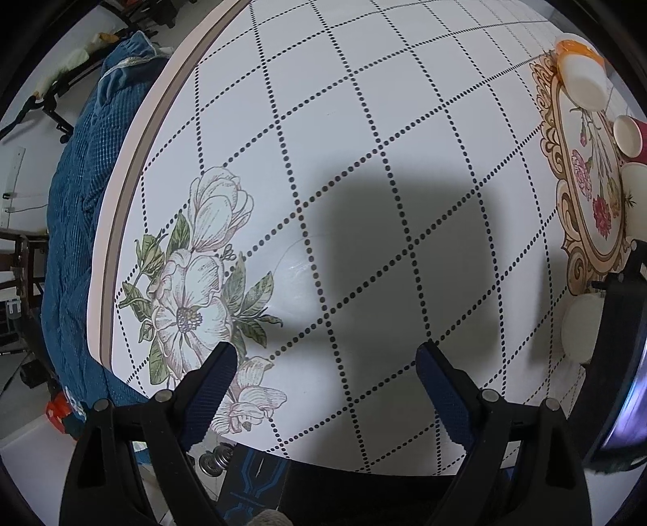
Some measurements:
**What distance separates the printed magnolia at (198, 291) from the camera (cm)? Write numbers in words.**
seventeen centimetres

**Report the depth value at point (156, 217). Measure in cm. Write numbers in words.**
seventeen centimetres

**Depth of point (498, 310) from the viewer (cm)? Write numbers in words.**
sixteen centimetres

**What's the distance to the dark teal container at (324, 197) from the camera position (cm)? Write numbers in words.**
no dark teal container in view

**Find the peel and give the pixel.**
not in this picture

